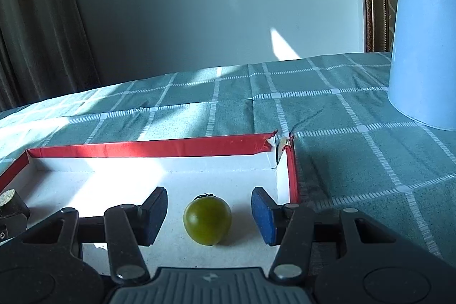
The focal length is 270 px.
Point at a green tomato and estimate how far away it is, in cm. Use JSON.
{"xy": [207, 219], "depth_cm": 17.0}
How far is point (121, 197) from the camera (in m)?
0.24
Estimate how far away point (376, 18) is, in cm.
65.4
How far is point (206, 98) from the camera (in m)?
0.41
